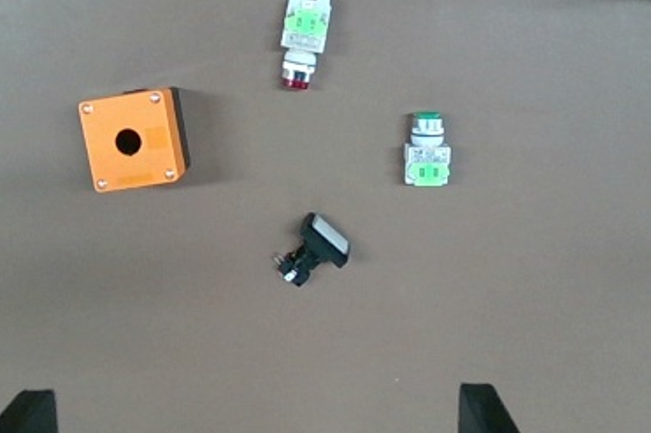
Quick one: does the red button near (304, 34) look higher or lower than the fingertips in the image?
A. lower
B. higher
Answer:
B
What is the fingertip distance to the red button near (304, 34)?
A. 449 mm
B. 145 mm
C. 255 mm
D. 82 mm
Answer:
A
